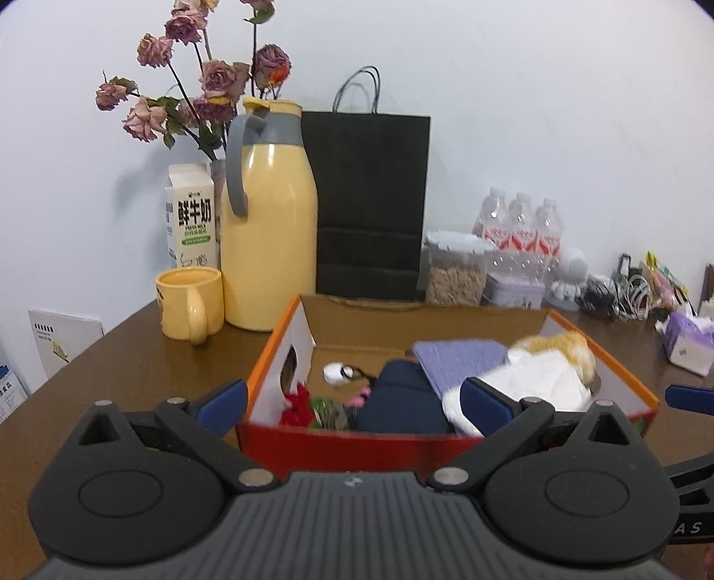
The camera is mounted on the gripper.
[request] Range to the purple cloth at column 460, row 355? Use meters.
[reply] 0.280 m
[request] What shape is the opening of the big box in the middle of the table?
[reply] Roughly rectangular
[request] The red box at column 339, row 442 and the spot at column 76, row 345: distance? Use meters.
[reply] 1.040 m
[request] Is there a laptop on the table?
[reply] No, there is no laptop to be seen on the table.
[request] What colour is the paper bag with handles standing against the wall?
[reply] The paper bag is black.
